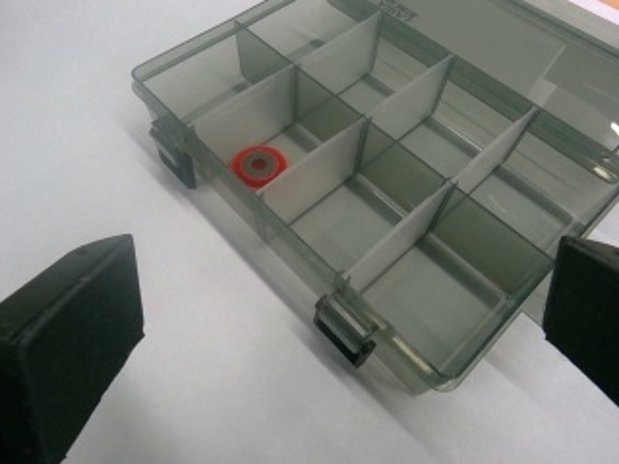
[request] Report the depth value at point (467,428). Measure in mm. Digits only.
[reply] 165
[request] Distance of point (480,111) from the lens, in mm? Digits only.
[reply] 247
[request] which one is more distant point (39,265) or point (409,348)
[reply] point (39,265)
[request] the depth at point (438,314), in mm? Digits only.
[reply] 187
